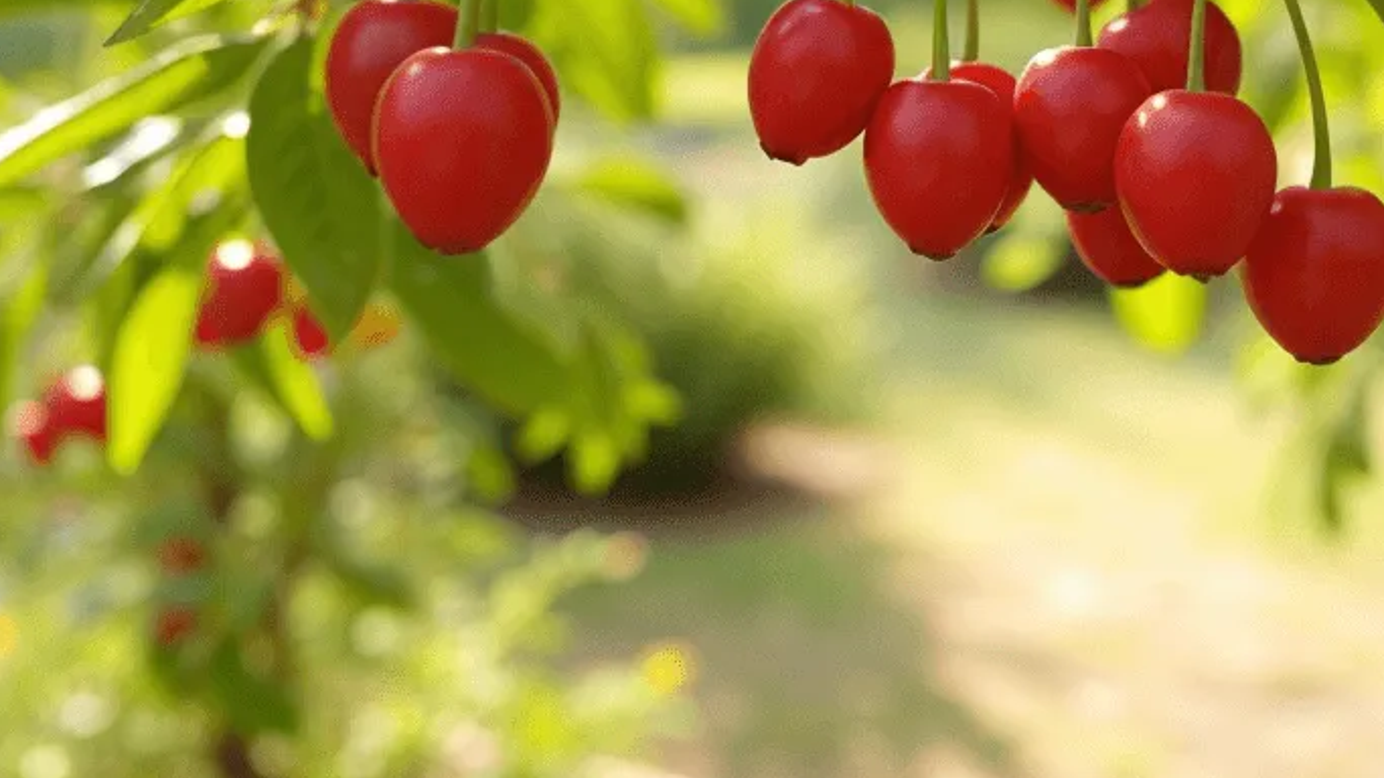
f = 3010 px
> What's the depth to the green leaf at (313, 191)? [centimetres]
32.6 cm
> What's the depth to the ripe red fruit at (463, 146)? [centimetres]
25.2 cm
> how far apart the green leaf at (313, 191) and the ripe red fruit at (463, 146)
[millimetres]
78 mm
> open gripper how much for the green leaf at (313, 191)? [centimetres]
1.3 cm
